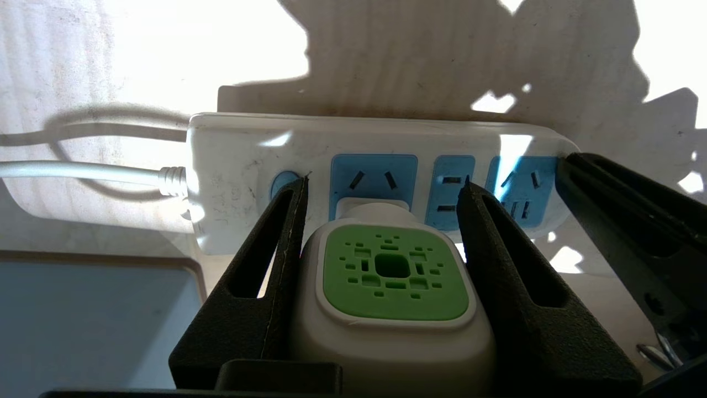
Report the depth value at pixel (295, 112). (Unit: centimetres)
Roughly 18.5 centimetres.
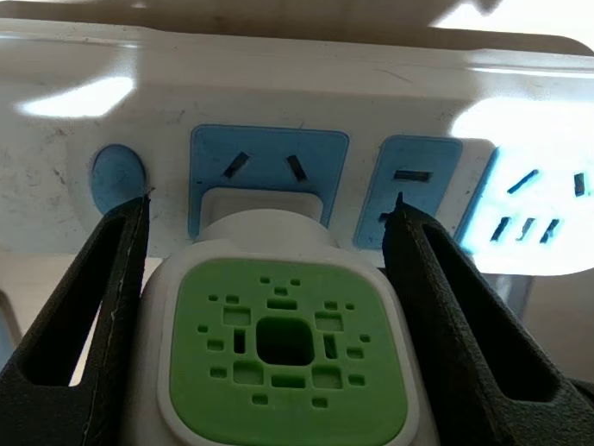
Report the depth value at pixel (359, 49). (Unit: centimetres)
Roughly 15.2 centimetres.
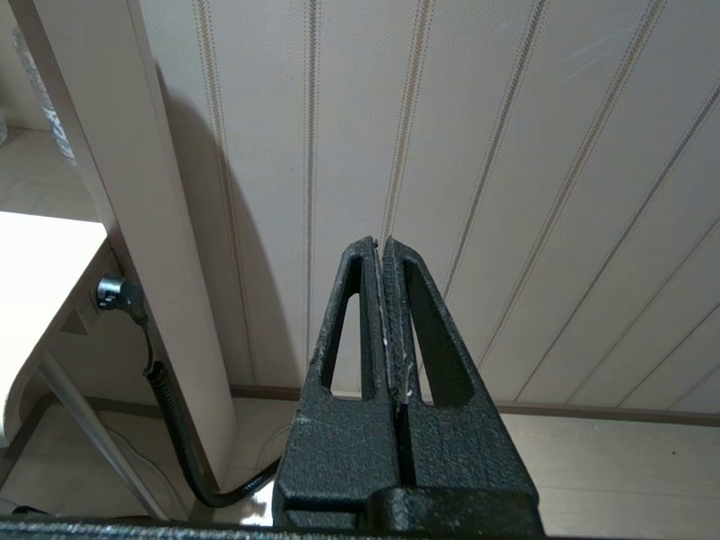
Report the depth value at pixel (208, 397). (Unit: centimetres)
Roughly 84.0 centimetres.
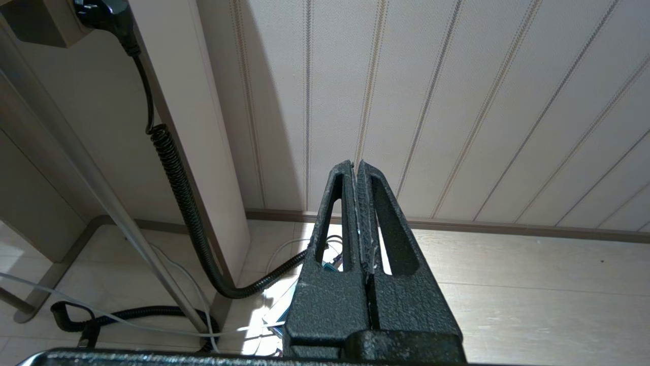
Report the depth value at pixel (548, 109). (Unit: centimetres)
Roughly 59.4 centimetres.
